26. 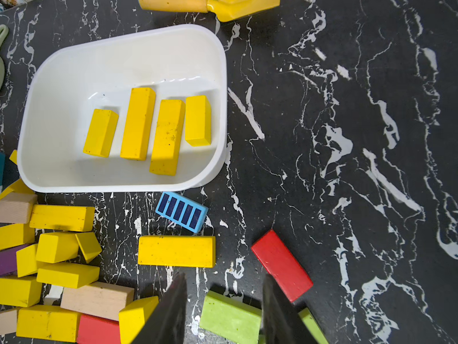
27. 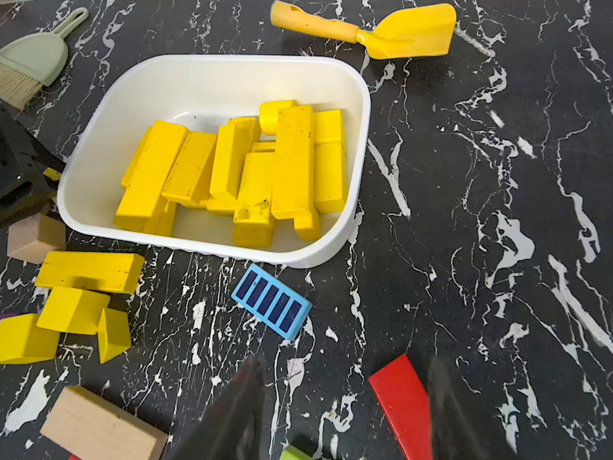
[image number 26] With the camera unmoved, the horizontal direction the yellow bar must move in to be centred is right.
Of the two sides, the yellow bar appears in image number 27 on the left.
